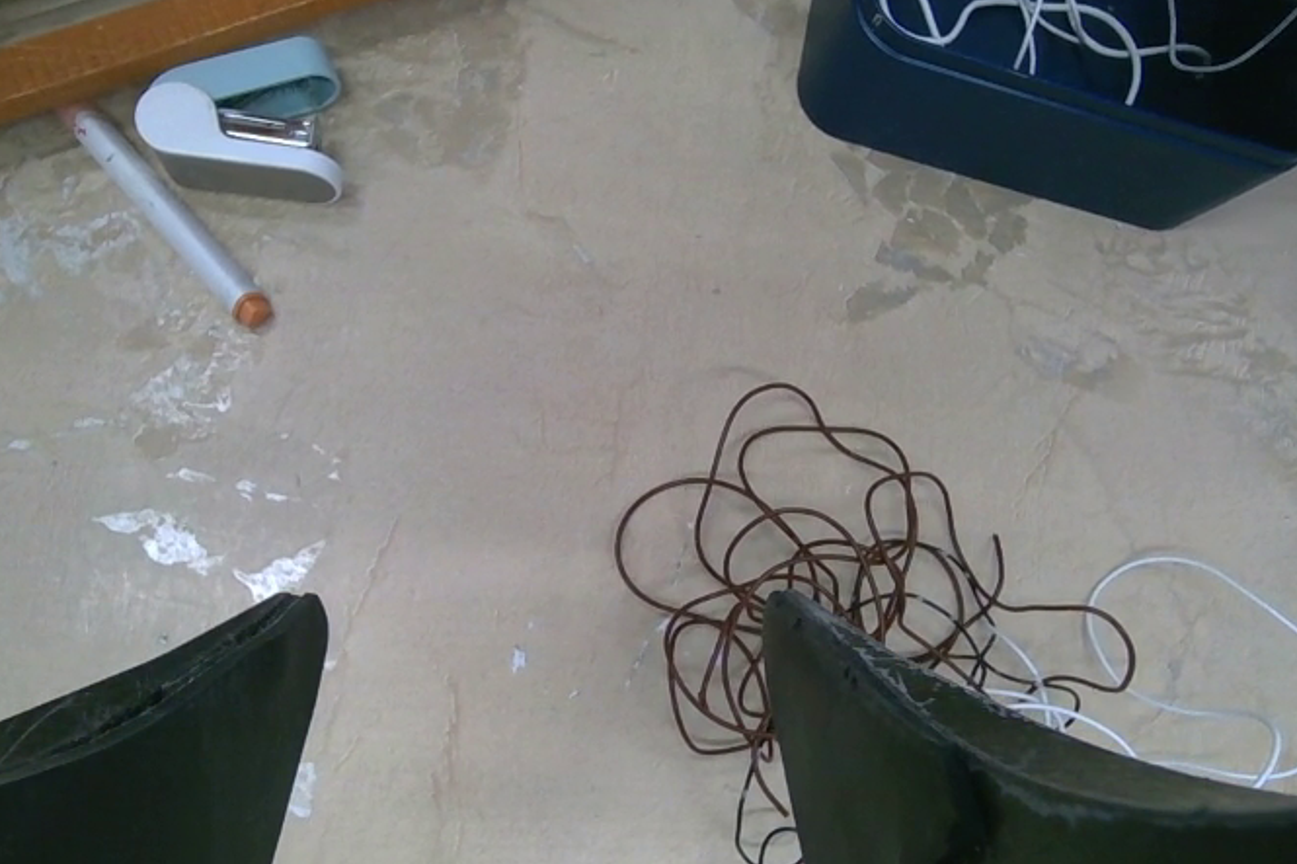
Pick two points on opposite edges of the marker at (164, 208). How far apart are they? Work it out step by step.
True size ≈ 9.8 cm
Edges: (73, 105), (264, 322)
Size in the image = √((264 − 73)² + (322 − 105)²) = 289 px
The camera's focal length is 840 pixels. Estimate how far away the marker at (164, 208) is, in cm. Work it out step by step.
Depth = focal length × true size / size in the image = 840 × 9.8 / 289 = 28.5 cm
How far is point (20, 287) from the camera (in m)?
0.286
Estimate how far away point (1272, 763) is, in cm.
32.8
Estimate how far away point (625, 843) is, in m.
0.290
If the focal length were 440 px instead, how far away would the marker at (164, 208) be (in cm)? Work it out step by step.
Depth = focal length × true size / size in the image = 440 × 9.8 / 289 = 14.9 cm
